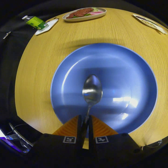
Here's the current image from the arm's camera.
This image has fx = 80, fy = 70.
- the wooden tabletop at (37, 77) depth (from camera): 0.220 metres.
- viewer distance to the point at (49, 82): 0.197 metres.
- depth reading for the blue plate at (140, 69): 0.115 metres.
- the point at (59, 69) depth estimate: 0.155 metres.
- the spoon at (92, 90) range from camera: 0.138 metres.
